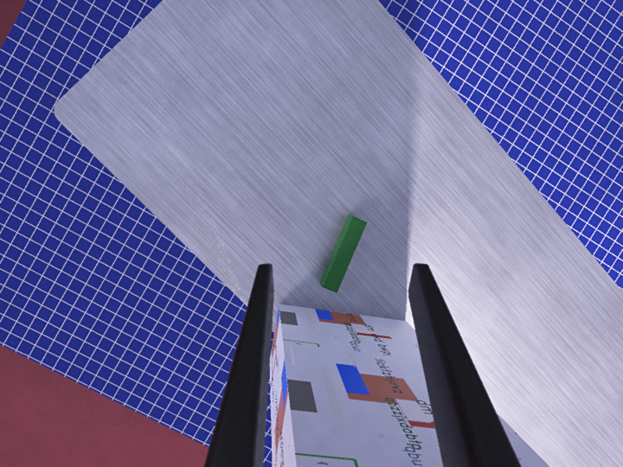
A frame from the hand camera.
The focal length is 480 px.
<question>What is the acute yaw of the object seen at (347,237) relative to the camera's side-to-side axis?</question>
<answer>approx. 67°</answer>
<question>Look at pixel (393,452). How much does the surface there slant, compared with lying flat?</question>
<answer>approx. 90°</answer>
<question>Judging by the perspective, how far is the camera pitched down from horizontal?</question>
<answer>approx. 81°</answer>
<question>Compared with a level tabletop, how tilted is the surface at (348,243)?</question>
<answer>approx. 0°</answer>
